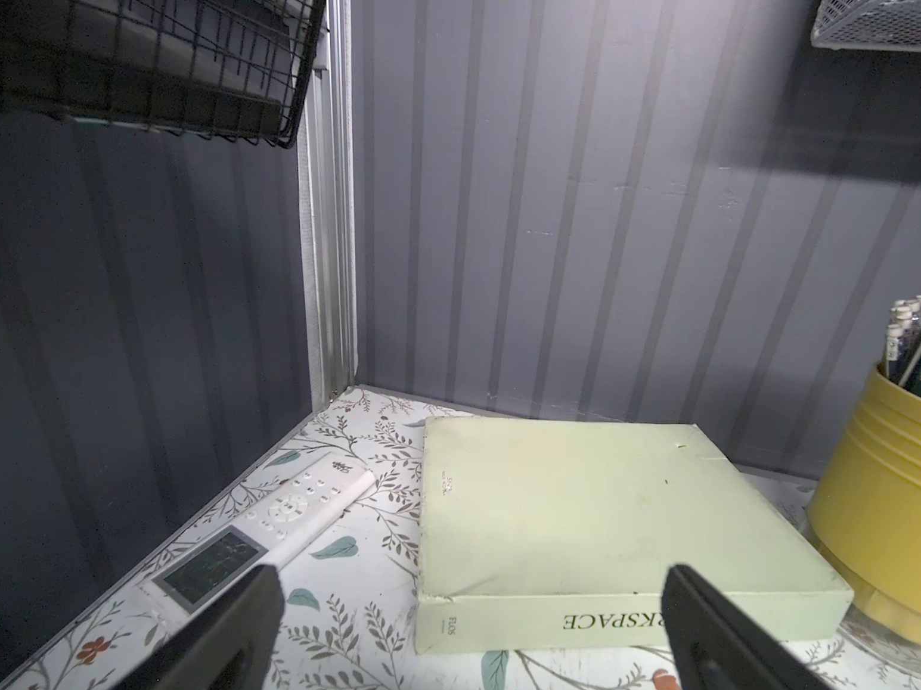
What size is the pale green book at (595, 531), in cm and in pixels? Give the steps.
Actual span: about 26.7 cm
Opposite edges: (421, 535), (793, 527)
Apparent span = sqrt((793 - 421)^2 + (535 - 527)^2) = 372 px
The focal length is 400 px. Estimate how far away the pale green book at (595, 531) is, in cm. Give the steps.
Depth = focal length * actual span / apparent span = 400 * 26.7 / 372 = 28.7 cm
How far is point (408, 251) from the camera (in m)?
0.48
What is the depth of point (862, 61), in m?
0.33
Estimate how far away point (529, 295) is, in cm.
46.3
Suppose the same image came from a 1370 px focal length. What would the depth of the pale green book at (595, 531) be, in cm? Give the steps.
Depth = focal length * actual span / apparent span = 1370 * 26.7 / 372 = 98.3 cm
